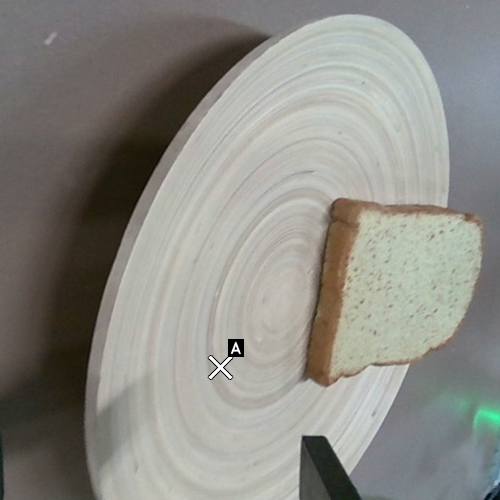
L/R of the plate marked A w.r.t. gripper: Right
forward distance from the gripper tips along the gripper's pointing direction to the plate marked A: 9cm
